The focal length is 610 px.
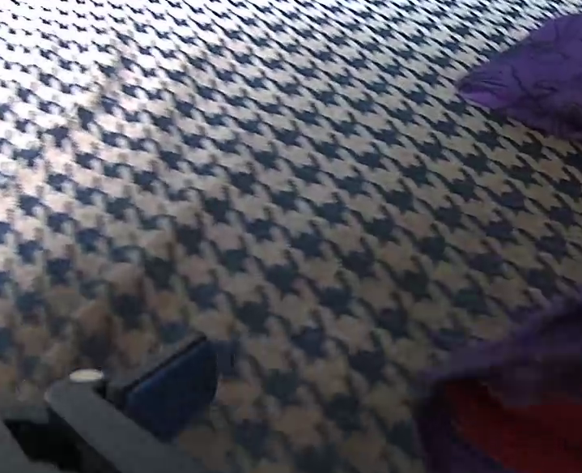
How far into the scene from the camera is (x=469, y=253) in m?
0.248

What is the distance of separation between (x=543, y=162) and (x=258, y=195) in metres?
0.143

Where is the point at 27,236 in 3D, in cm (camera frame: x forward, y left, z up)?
(27.3, 12.9, -0.1)

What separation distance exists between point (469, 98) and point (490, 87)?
18 millimetres

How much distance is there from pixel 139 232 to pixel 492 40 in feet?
0.849

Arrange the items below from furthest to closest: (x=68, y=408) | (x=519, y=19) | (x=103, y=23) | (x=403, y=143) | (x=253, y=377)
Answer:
(x=103, y=23) > (x=519, y=19) > (x=403, y=143) > (x=253, y=377) > (x=68, y=408)

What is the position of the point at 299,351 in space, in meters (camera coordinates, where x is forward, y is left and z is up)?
(0.219, -0.003, -0.042)

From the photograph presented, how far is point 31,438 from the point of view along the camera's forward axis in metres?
0.080

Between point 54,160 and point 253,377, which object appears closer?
point 253,377

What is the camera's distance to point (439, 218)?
26.5 centimetres

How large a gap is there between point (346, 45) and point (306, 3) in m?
0.077

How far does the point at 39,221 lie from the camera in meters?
0.280

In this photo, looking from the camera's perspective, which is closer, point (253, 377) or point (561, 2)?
point (253, 377)

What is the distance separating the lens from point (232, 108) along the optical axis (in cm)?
34.2

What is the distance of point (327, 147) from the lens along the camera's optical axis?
0.309m

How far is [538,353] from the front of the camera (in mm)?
187

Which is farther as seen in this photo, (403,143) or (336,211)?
(403,143)

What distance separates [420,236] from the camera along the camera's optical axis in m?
0.258

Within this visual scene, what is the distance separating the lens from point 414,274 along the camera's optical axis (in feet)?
0.795

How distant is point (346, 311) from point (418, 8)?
0.278 meters

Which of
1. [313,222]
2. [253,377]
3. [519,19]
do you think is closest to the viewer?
[253,377]

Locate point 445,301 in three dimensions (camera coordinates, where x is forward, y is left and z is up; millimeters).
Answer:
(231, -60, -26)

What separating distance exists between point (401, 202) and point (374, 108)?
3.10 inches
